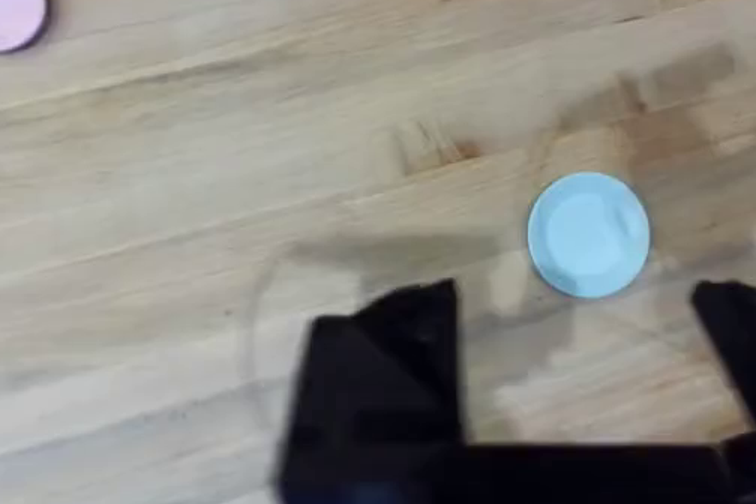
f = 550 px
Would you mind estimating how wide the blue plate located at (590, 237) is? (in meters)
Roughly 0.115 m.
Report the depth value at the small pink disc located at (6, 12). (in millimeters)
Roughly 452 mm from the viewpoint.
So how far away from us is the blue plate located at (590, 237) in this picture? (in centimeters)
50.1 cm.
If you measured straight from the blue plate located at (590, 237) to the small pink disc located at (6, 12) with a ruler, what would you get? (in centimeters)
approx 53.1 cm
